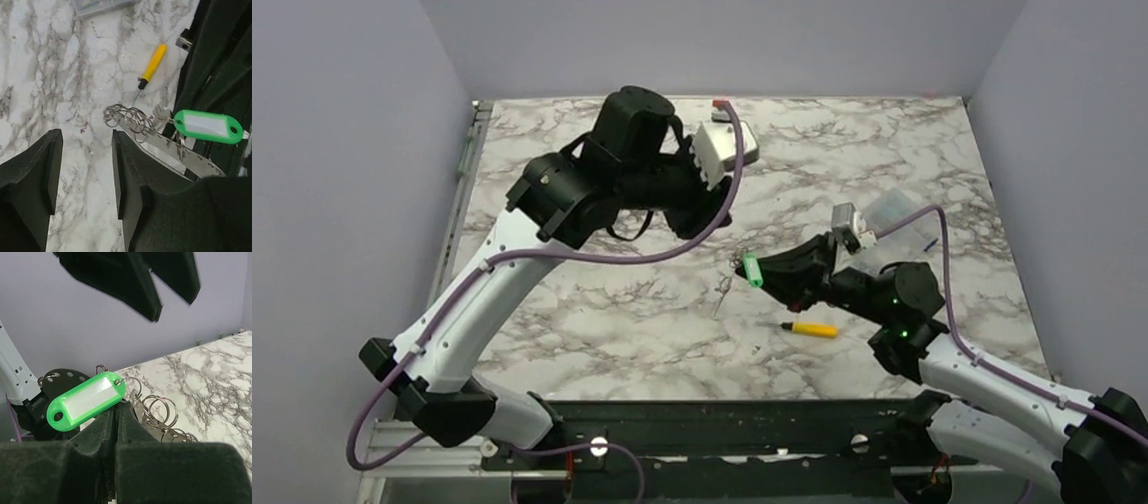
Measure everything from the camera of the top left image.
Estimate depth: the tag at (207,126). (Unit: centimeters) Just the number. 17.1
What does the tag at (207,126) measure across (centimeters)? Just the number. 1.9
